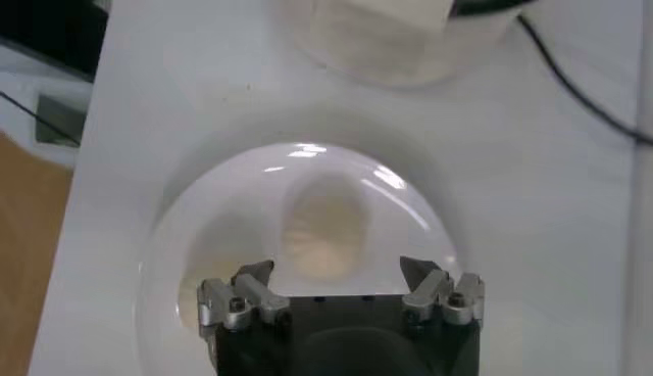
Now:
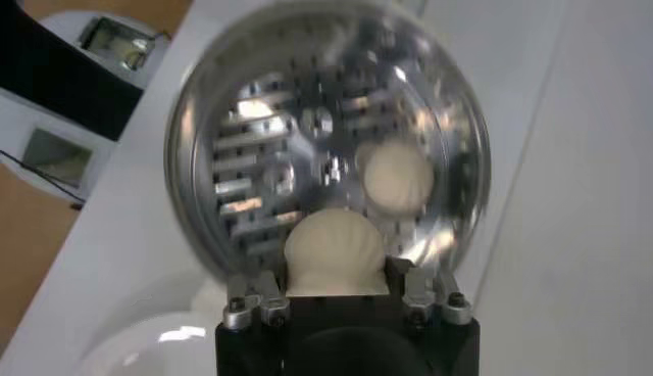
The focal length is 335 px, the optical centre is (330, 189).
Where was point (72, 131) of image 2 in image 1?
[74, 89]
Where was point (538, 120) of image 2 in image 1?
out of view
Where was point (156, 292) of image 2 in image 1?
[220, 144]
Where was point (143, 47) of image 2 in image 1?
out of view
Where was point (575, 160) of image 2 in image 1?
out of view
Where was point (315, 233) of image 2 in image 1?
moved
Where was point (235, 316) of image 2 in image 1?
on the gripper
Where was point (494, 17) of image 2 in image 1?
out of view
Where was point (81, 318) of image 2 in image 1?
[135, 195]
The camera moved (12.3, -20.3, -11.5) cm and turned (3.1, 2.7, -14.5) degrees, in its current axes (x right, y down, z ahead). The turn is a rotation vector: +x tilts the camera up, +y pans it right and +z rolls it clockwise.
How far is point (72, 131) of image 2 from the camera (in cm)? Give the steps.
Match in image 1: (74, 89)
Lens distortion: small
Without the rotation = (74, 89) rotated by (-3.1, -2.7, 14.5) degrees = (86, 42)
Parallax in y = 42 - 131 = -89 px
Pixels from centre = 42 - 189 = -147 px
Depth = (focal length * move down - pixels from centre * move ahead) / parallax = (335 * (-20.3) - (-147) * (-11.5)) / (-89) = (-6800.5 - 1690.5) / (-89) = -8491 / (-89) = 95.4 cm
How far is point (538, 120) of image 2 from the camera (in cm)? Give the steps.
Match in image 1: out of view, so can't triangulate
Estimated depth ~ 56.8 cm
